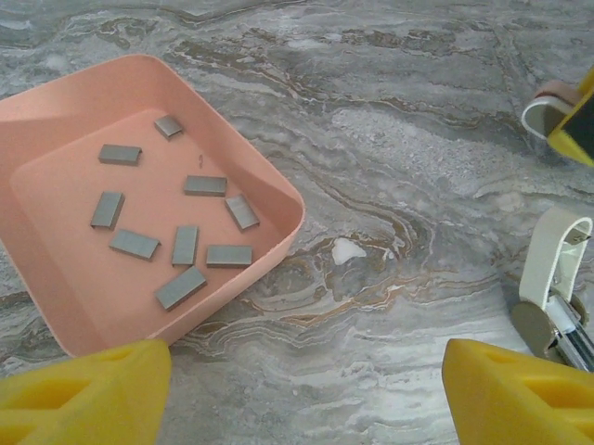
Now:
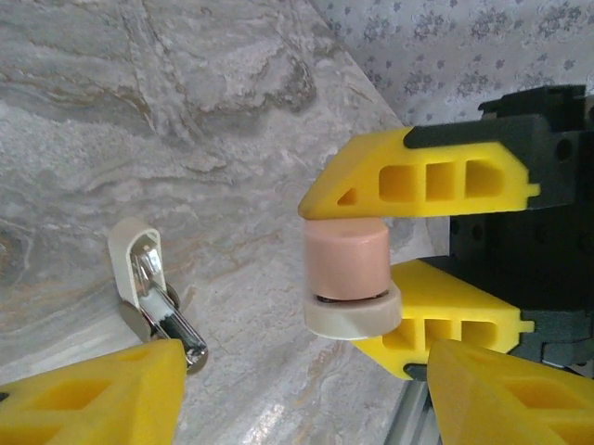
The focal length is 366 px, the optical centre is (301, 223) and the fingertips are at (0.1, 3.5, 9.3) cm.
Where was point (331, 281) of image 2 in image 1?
out of view
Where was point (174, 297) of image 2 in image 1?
[582, 310]
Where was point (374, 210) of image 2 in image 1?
out of view
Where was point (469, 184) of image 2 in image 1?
out of view
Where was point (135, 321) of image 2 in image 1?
[528, 328]
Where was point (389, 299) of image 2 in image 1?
out of view
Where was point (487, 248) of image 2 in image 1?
out of view
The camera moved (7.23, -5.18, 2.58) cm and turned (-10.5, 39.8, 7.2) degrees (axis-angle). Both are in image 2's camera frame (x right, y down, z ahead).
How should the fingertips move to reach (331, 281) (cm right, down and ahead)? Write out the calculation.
Same point in image 1: out of view, so can't triangulate
Depth by eye ~ 9.4 cm
Right of the camera = (x - centre x) * depth / focal length = (331 - 301) * 9.4 / 366 = 0.8 cm
Down from the camera = (y - centre y) * depth / focal length = (281 - 223) * 9.4 / 366 = 1.5 cm
Offset = (right, down, depth) - fingertips = (0.8, 1.5, 9.4) - (0.1, 3.5, 9.3) = (0.7, -2.0, 0.1) cm
If I closed now, would that point be between the fingertips? maybe
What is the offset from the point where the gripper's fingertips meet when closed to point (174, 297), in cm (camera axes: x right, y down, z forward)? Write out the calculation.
Same point in image 1: (582, 310)
Lens distortion: small
Corrected for the turn = (582, 310) rotated by (10.5, -39.8, -7.2) degrees = (287, 215)
Shift in x = 287 - 174 = 113 px
Pixels from centre = 287 - 301 = -14 px
Depth = (focal length * move right - pixels from centre * move ahead) / shift = (366 * 7.23 - (-14) * 2.58) / 113 = (2646.18 - (-36.12)) / 113 = 2682.3 / 113 = 23.7 cm
Right of the camera = (x - centre x) * depth / focal length = (174 - 301) * 23.7 / 366 = -8.2 cm
Down from the camera = (y - centre y) * depth / focal length = (297 - 223) * 23.7 / 366 = 4.8 cm
Offset = (right, down, depth) - fingertips = (-8.2, 4.8, 23.7) - (0.1, 3.5, 9.3) = (-8.3, 1.3, 14.4) cm
If I closed now, would that point be between the fingertips? no
